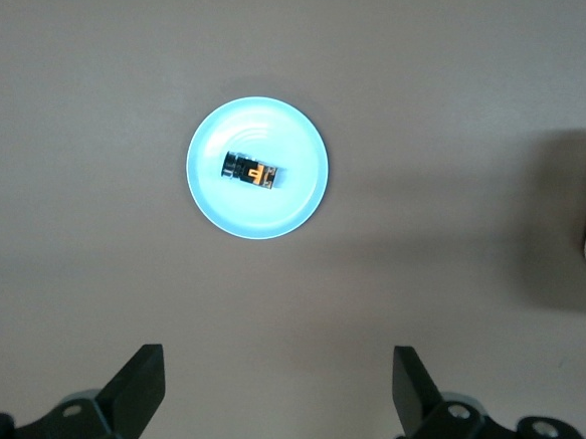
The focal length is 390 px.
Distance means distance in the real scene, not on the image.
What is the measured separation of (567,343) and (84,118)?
75.6cm

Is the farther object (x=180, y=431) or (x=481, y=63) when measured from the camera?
(x=180, y=431)

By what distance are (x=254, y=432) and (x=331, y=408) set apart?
12.6cm

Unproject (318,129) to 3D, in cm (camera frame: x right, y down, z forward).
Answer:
(3.4, -12.1, 51.9)

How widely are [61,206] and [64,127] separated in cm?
10.9

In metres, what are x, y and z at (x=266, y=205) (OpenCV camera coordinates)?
(-0.035, -0.019, 0.533)

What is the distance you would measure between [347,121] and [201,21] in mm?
226

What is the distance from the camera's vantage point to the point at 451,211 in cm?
53.3

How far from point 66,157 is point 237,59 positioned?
0.268 meters

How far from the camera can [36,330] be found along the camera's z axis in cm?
58.4

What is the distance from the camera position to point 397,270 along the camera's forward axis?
55.0cm

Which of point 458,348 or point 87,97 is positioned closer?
point 87,97

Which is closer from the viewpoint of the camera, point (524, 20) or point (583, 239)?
point (524, 20)

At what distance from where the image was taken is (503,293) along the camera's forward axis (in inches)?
21.69

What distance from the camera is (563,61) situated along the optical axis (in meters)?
0.493

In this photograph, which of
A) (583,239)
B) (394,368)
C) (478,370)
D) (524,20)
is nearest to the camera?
(394,368)

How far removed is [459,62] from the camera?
498mm

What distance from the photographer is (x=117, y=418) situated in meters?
0.115

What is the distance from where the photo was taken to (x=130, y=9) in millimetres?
500

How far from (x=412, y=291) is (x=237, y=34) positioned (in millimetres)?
423

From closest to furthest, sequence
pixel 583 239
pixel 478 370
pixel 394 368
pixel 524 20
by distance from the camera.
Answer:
pixel 394 368
pixel 524 20
pixel 583 239
pixel 478 370

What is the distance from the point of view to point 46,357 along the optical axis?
1.942 feet

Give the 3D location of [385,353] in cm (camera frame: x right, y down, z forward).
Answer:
(13.7, 19.8, 57.3)
